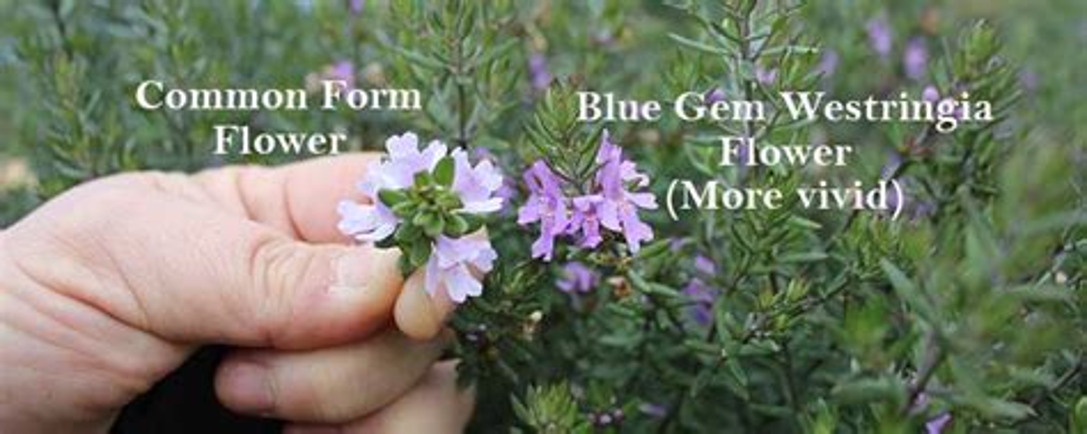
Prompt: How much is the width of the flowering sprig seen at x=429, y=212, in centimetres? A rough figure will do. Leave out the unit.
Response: 3

